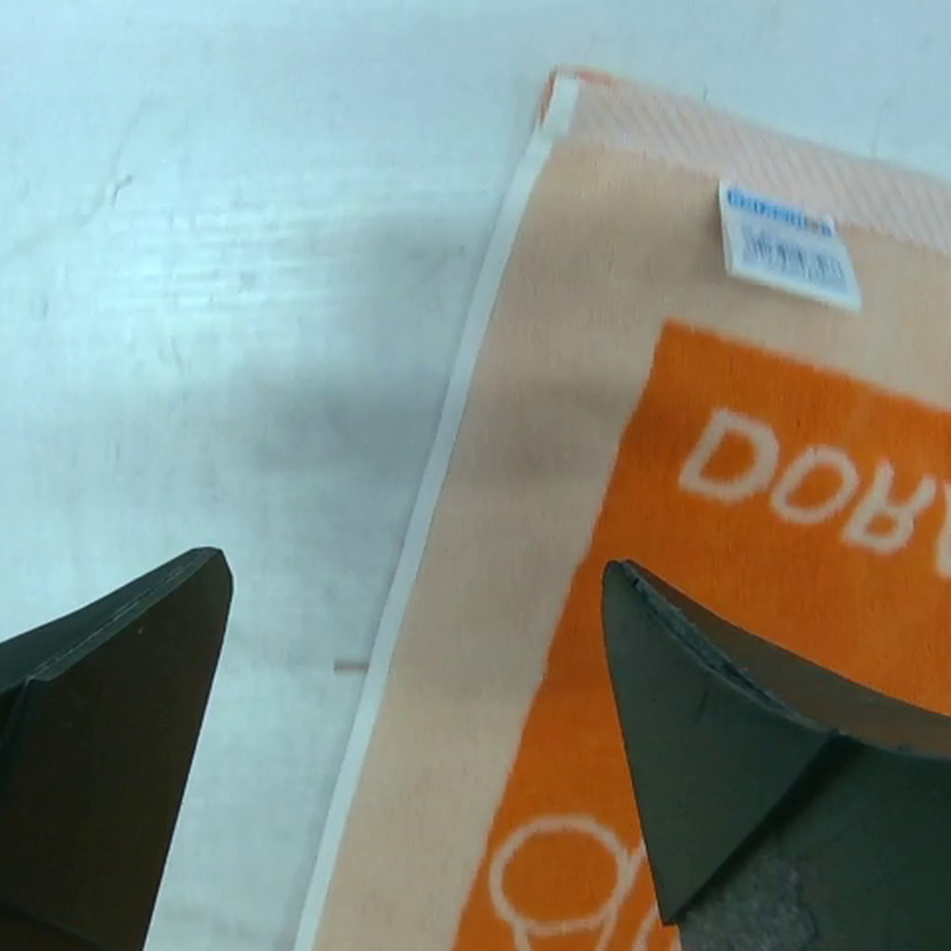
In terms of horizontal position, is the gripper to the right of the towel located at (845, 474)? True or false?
false
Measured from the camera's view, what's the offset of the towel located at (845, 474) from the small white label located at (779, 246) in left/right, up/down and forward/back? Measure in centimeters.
right: 2.7 centimeters / down: 6.3 centimeters / forward: 1.6 centimeters
